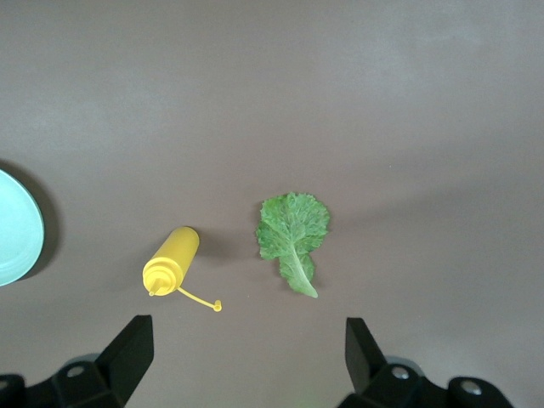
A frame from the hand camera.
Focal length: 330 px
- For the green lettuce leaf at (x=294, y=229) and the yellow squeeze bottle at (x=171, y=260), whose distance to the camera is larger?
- the green lettuce leaf
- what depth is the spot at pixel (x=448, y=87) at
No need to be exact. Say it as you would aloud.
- twenty inches
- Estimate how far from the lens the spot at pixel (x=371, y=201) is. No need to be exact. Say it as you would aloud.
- twenty-one inches
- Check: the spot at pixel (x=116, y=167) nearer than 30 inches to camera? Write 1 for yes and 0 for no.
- 1
